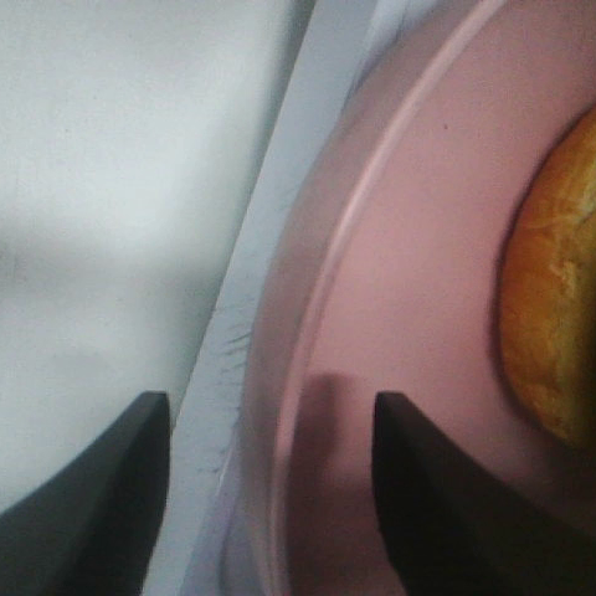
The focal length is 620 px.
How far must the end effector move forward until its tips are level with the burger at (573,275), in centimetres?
5.2

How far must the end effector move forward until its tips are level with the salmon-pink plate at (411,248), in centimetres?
5.1

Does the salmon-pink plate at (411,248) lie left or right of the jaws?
right

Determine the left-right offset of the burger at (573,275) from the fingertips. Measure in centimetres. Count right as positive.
+8.0

